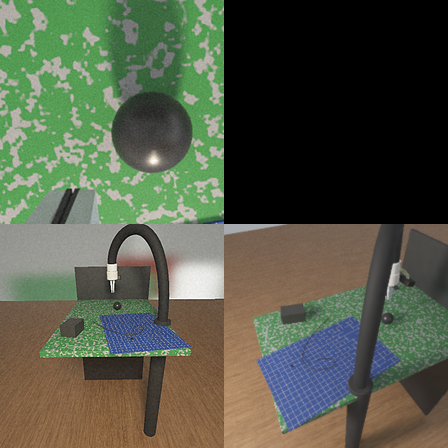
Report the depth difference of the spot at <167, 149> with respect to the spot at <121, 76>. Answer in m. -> Approx. -0.048 m.
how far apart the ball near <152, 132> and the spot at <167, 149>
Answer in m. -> Approx. 0.014 m.
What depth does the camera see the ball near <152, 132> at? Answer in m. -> Approx. 0.145 m.
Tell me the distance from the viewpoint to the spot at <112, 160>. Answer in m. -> Approx. 0.213 m.
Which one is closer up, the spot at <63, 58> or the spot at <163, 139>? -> The spot at <163, 139>.
